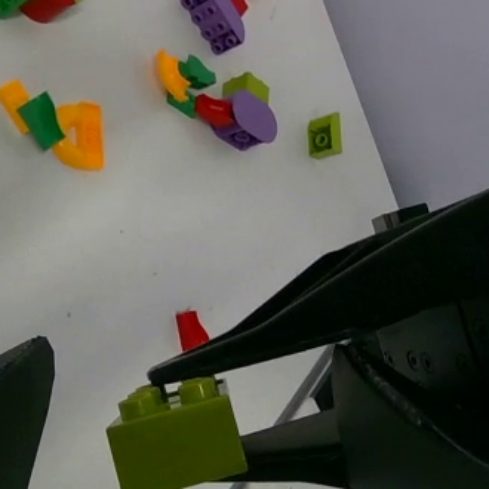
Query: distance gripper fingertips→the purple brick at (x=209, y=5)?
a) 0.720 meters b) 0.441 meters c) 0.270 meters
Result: b
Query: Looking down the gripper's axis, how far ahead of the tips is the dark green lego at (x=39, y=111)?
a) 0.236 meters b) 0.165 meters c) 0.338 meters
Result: a
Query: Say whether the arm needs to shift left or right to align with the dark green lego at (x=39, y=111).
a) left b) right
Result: a
